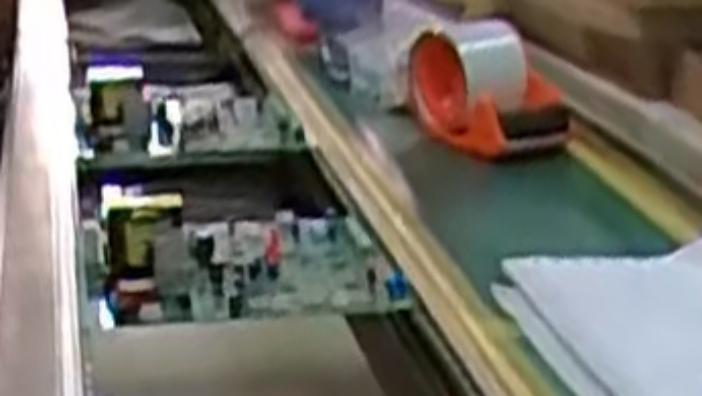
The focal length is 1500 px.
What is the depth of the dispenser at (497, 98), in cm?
115.6
